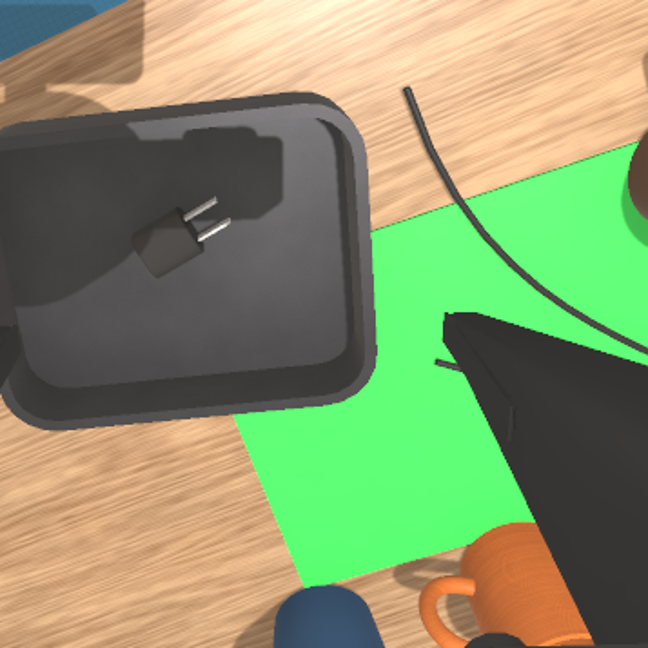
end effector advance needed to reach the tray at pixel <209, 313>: 268 mm
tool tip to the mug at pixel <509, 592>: 379 mm
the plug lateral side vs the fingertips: left
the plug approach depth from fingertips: 247 mm
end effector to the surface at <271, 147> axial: 265 mm
